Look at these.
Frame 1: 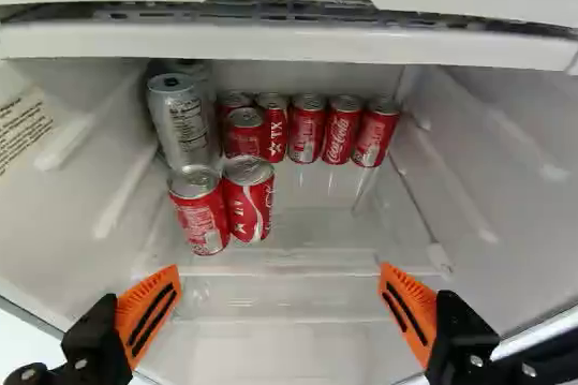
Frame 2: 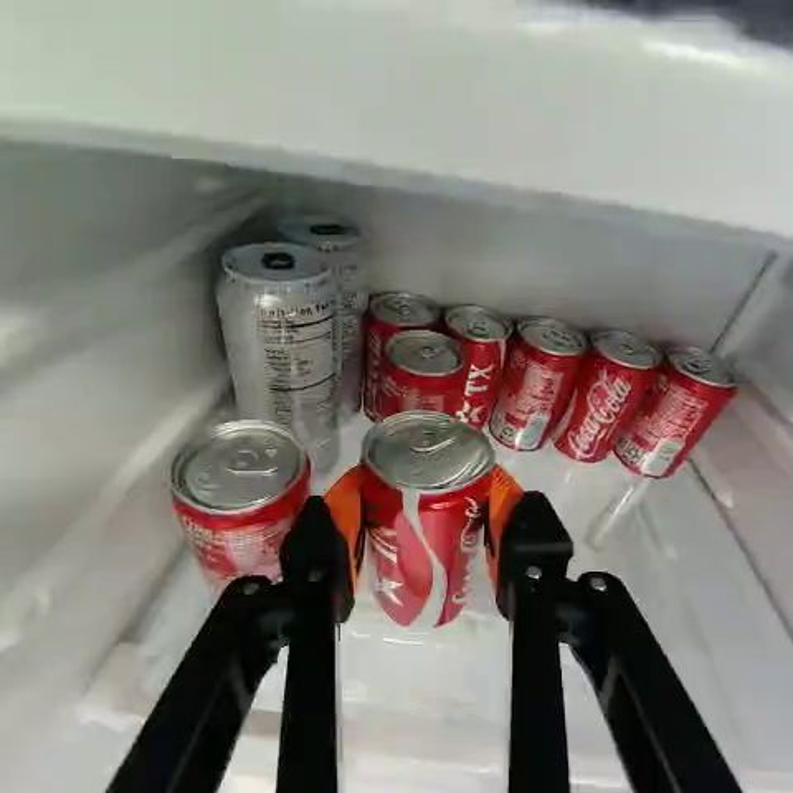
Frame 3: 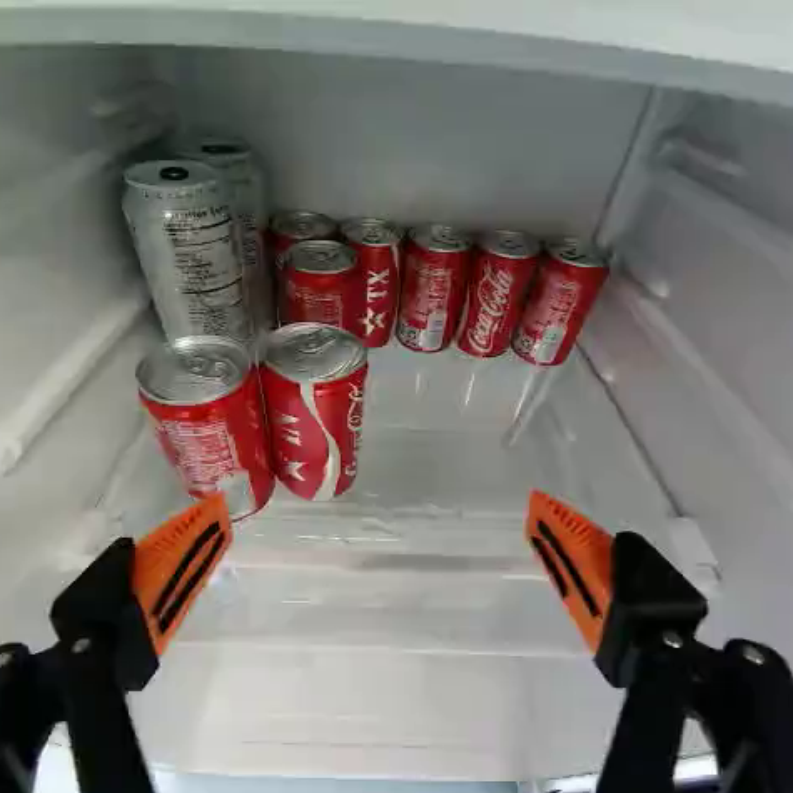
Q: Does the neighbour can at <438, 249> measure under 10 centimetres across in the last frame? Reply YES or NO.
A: YES
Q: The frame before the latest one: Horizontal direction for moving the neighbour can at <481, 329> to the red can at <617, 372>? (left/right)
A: Right
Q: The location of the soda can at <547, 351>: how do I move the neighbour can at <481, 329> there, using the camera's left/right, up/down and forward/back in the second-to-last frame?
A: Right by 4.7 centimetres / down by 1.8 centimetres / back by 0.9 centimetres
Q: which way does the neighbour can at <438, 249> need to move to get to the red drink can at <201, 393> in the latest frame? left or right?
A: Left
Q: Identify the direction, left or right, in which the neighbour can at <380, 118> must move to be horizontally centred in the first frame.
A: Left
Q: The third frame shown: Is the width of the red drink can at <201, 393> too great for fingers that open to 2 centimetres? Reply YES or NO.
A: YES
